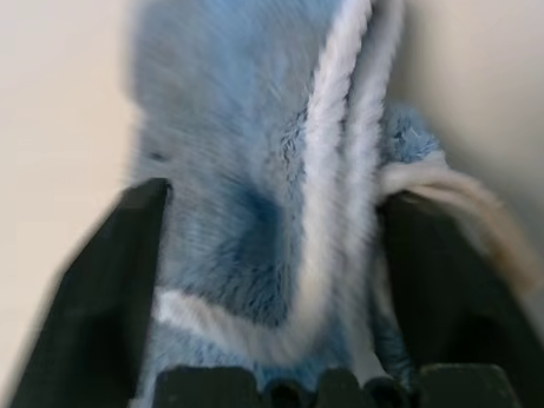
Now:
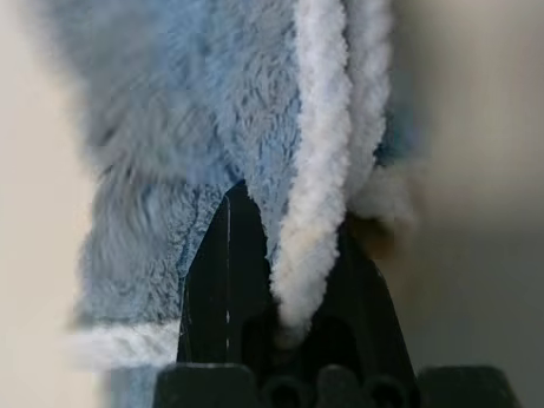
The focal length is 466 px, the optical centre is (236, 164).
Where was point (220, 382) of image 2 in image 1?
on the gripper
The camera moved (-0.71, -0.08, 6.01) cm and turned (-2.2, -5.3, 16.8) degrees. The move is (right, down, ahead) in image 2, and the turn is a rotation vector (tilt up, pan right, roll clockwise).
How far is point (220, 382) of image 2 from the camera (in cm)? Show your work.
In image 1: it moves with the camera, so can't triangulate
Depth by eye ≈ 6.2 cm
